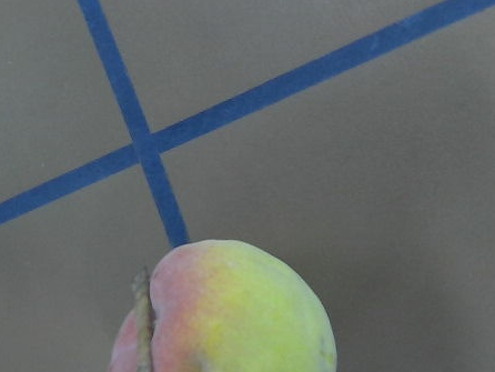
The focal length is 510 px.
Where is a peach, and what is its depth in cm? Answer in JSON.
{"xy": [231, 363], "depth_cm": 15.1}
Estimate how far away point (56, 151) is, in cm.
24.9
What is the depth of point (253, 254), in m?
0.18
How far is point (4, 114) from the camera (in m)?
0.26
